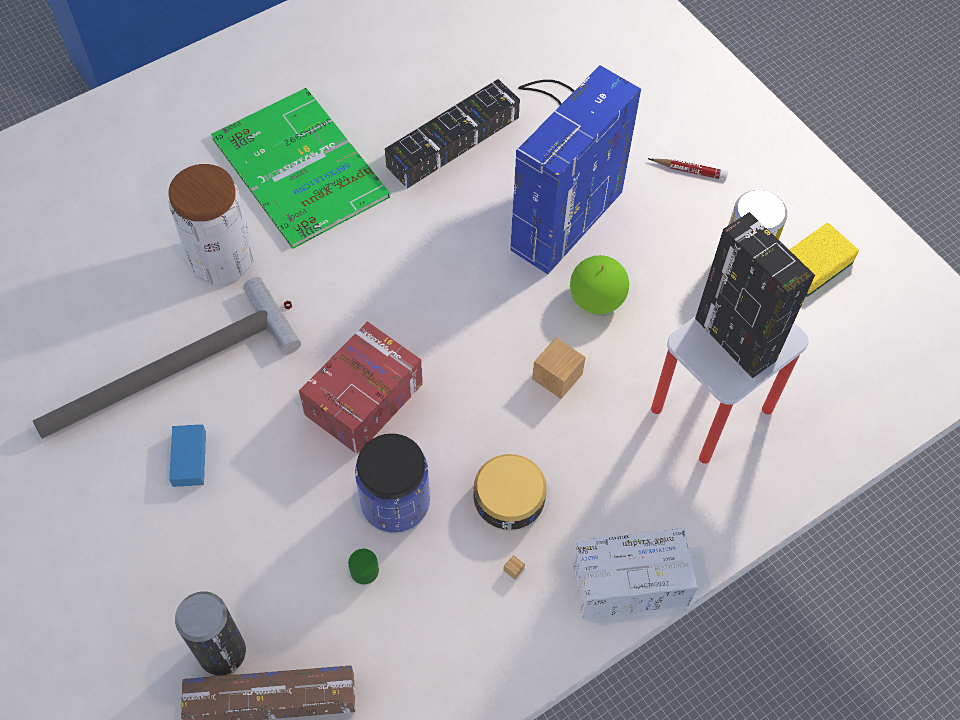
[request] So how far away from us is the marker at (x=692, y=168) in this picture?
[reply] 1.70 meters
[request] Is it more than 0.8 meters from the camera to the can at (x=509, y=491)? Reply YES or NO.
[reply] YES
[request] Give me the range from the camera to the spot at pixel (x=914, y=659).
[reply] 2.14 meters
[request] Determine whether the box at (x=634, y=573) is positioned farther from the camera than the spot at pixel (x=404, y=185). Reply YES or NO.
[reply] NO
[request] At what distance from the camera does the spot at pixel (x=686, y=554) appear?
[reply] 1.37 meters
